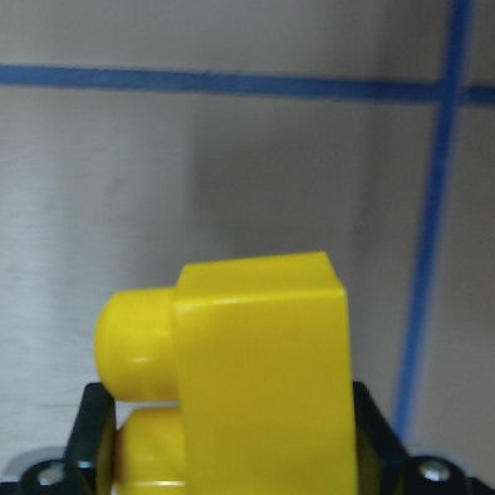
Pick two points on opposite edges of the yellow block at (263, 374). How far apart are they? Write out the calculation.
True span ≈ 5.8 cm
Opposite edges: (100, 378), (351, 373)
Span in the image = √((351 - 100)² + (378 - 373)²) = 251 px
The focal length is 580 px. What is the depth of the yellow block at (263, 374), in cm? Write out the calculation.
Distance from the camera = focal length × true span / span in the image = 580 × 5.8 / 251 = 13.4 cm
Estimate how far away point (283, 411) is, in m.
0.125
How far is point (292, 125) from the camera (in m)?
0.282
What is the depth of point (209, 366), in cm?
12.5
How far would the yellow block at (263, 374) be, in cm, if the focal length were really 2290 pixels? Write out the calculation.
Distance from the camera = focal length × true span / span in the image = 2290 × 5.8 / 251 = 52.9 cm
